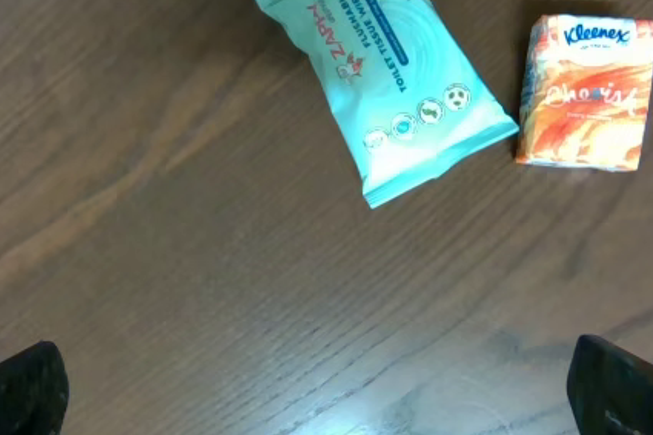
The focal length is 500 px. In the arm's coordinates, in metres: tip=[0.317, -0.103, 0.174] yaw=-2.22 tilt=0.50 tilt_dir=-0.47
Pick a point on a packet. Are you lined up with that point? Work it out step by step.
Packet: pixel (592, 53)
Spot straight below the gripper: (342, 286)
Offset right in the picture: about 0.121 m
Offset up in the picture: about 0.117 m
Picture right, in the arm's axes = (cos(yaw), sin(yaw)) = (cos(-2.22), sin(-2.22)) = (-0.605, -0.797)
Picture up, in the arm's axes = (-sin(yaw), cos(yaw)) = (0.797, -0.605)
Move = offset right * picture right + offset up * picture up = 0.121 * (-0.605, -0.797) + 0.117 * (0.797, -0.605) = (0.020, -0.167) m
Goal = tip + move = (0.317, -0.103) + (0.020, -0.167) = (0.337, -0.270) m
Distance to move = sqrt(0.020^2 + (-0.167)^2) = 0.168 m
Lined up (within 0.02 m)? 0.168 >= 0.02, so no
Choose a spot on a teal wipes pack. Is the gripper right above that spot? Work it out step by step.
Teal wipes pack: pixel (417, 111)
Spot straight below the gripper: (342, 286)
Offset right in the picture: about 0.038 m
Offset up in the picture: about 0.090 m
Picture right, in the arm's axes = (cos(yaw), sin(yaw)) = (cos(-2.22), sin(-2.22)) = (-0.605, -0.797)
Picture up, in the arm's axes = (-sin(yaw), cos(yaw)) = (0.797, -0.605)
Move = offset right * picture right + offset up * picture up = 0.038 * (-0.605, -0.797) + 0.090 * (0.797, -0.605) = (0.049, -0.085) m
Goal = tip + move = (0.317, -0.103) + (0.049, -0.085) = (0.366, -0.188) m
Distance to move = sqrt(0.049^2 + (-0.085)^2) = 0.098 m
Lined up (within 0.02 m)? 0.098 >= 0.02, so no
